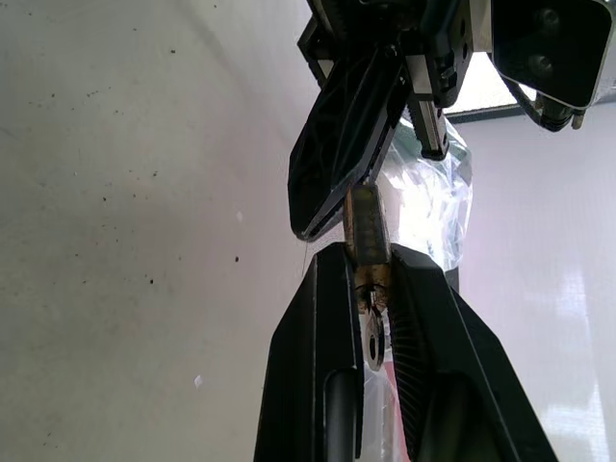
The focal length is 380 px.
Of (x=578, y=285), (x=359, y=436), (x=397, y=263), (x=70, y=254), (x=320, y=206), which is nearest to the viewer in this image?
(x=359, y=436)

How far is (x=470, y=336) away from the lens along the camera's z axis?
0.064m

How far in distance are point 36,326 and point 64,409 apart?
3.4 centimetres

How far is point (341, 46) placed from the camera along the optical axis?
0.414 feet

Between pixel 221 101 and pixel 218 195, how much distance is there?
0.204ft

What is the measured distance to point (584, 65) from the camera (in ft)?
0.397

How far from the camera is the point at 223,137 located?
0.242 m

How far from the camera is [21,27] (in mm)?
131

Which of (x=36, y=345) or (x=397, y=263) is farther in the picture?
(x=36, y=345)

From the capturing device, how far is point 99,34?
0.160 m

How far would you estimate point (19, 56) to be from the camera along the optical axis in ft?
0.424

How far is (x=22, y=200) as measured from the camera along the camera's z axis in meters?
0.127

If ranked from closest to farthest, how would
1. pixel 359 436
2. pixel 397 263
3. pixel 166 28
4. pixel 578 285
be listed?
1. pixel 359 436
2. pixel 397 263
3. pixel 166 28
4. pixel 578 285

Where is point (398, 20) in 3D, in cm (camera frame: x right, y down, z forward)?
(2.9, -6.4, 11.6)

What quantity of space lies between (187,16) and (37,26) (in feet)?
0.322

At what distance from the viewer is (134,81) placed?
0.177m

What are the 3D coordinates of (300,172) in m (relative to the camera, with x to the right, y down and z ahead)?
(-0.001, -0.018, 0.116)

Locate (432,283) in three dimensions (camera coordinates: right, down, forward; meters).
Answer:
(0.025, 0.010, 0.075)

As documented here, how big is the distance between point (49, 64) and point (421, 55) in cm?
13.2

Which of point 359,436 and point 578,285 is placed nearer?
point 359,436

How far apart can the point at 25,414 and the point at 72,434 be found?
21 millimetres

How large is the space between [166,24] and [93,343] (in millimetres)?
162

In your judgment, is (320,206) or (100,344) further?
(100,344)
